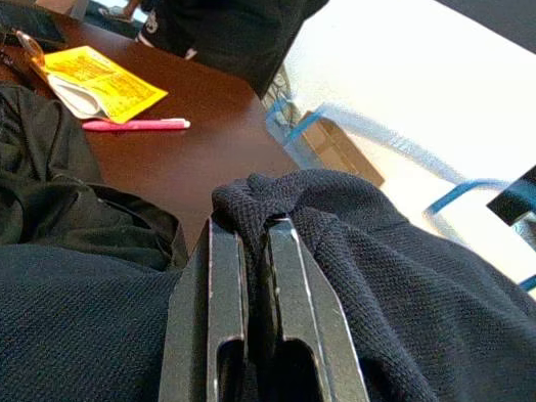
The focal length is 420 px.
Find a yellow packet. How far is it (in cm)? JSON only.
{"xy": [123, 95], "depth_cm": 45.9}
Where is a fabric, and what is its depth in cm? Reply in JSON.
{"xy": [444, 327], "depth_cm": 10.3}
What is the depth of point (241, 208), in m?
0.093
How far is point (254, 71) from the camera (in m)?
0.898
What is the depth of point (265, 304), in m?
0.073
